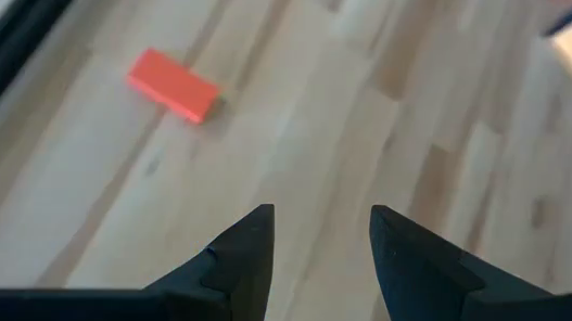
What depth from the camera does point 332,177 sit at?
0.305m

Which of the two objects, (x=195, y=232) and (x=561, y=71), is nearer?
(x=195, y=232)

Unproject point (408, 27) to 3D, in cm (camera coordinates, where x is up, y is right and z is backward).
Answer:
(13.6, 12.5, -35.3)

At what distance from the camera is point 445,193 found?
0.336 meters

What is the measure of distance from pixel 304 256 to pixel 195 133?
0.132m

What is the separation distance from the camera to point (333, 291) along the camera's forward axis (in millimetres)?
290

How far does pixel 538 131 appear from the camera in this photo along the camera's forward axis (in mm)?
385

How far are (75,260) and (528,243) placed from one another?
41.4 centimetres

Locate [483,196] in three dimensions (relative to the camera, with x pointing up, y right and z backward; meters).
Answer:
(-0.037, 0.201, -0.349)

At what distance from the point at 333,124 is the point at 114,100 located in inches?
6.98

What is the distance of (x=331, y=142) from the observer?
31.0cm

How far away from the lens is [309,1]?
325 mm

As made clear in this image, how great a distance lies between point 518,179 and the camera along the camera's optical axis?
36.6 cm

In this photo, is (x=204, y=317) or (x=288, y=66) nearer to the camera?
(x=204, y=317)

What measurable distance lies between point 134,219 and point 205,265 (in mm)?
212

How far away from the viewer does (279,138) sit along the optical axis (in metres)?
0.297

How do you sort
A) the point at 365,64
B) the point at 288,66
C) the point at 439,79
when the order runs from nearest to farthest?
the point at 288,66 → the point at 365,64 → the point at 439,79
